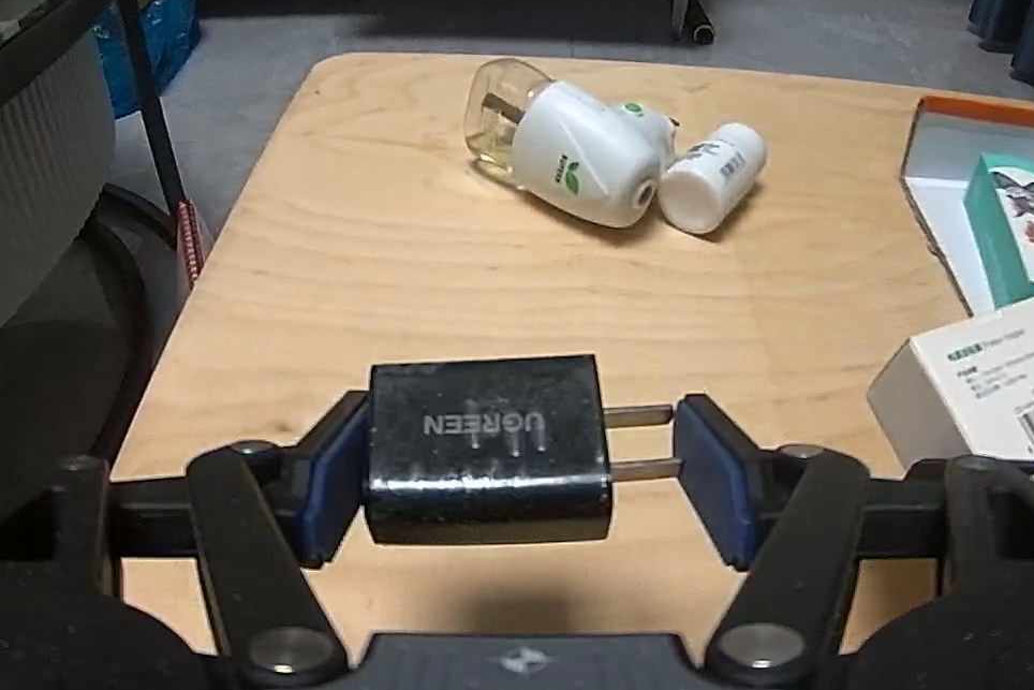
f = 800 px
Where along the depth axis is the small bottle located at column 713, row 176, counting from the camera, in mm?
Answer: I'd estimate 333 millimetres.
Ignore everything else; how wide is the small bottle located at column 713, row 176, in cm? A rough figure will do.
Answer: It measures about 3 centimetres.
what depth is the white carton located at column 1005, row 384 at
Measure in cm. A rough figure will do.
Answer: The white carton located at column 1005, row 384 sits about 16 centimetres away.
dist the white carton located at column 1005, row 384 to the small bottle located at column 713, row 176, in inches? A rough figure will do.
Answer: About 7 inches, straight-line.
